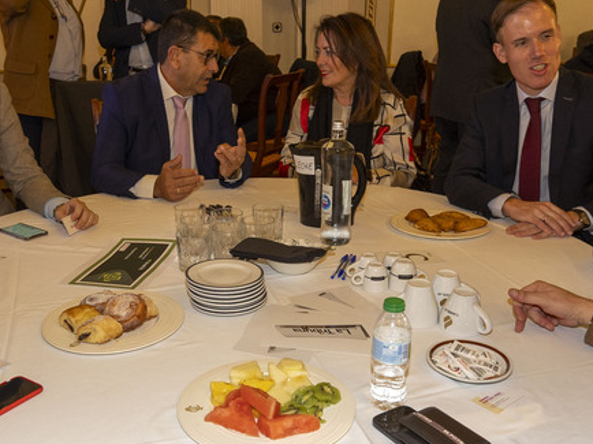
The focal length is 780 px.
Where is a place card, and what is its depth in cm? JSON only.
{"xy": [126, 264], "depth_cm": 164.2}
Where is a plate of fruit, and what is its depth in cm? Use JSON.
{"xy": [267, 410], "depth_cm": 106.7}
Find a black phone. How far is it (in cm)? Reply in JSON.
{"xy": [433, 439], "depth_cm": 103.3}
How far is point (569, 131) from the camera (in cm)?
216.4
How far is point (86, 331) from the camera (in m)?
1.310
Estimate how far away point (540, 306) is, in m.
1.352
